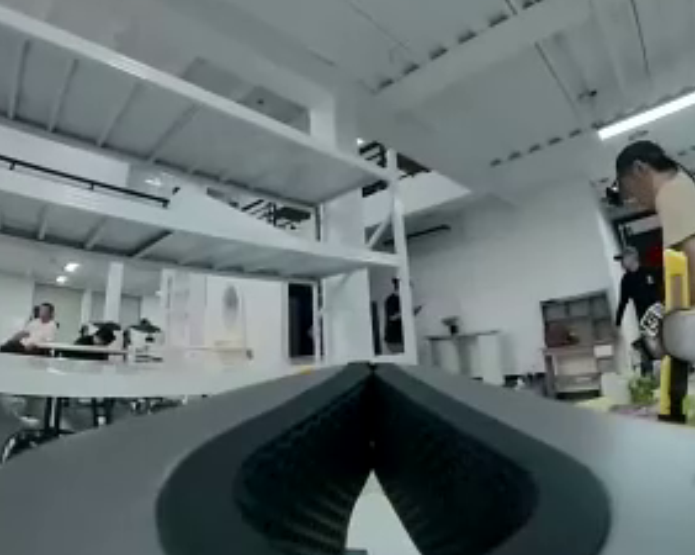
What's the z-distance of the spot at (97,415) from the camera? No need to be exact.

9 ft

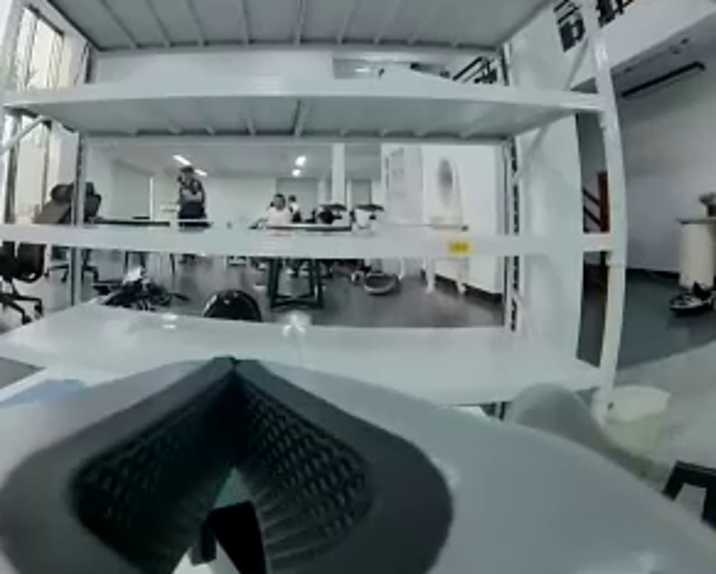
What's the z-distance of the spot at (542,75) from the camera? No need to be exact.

5 ft

